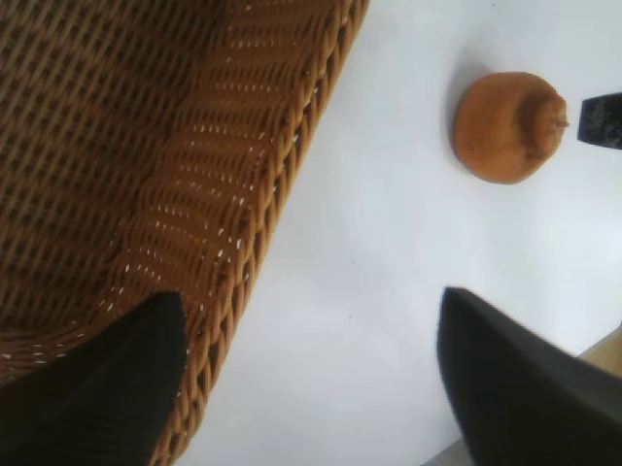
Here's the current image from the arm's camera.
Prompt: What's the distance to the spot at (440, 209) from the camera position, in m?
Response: 0.417 m

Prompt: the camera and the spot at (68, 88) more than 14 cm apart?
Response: yes

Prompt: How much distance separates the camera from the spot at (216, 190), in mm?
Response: 230 mm

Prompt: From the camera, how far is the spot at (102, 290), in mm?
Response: 253 mm

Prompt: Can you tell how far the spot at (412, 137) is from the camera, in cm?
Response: 38.5 cm

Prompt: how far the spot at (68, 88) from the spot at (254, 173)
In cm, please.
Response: 9.7 cm

